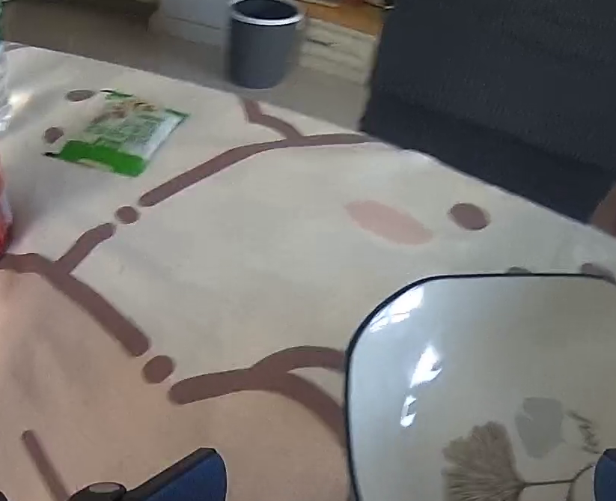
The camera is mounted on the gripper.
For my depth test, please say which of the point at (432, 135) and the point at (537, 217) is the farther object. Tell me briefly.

the point at (432, 135)

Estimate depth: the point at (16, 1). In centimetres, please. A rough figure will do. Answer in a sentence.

It's about 210 centimeters away.

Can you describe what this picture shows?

A table with a patterned cream and peach cloth holds a pale dish with a dark rim and a small green and white packet, with a grey bin and a dark chair behind it.

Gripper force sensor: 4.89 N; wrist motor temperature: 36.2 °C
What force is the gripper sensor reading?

The gripper force sensor reads 4.89 N.

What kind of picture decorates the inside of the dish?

Leaf or plant shapes

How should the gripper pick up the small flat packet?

Pinch it gently by an edge

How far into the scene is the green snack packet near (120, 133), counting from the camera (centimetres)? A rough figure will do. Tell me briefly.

34 centimeters, roughly.

